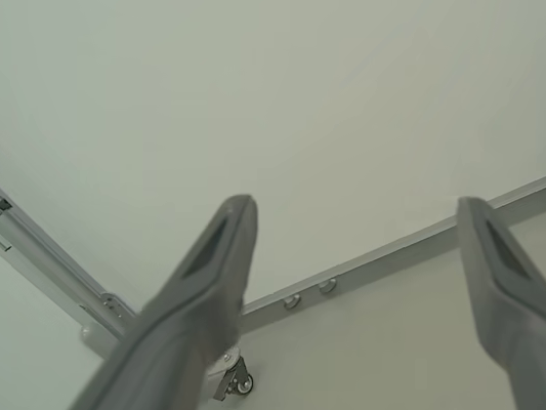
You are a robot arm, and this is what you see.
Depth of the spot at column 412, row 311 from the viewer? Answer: ~31.5 in
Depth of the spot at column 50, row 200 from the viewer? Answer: ~36.2 in
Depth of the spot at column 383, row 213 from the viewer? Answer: ~32.1 in
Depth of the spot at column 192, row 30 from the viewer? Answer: ~27.8 in
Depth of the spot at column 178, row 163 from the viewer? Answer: ~32.7 in
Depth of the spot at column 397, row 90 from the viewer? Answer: ~27.3 in
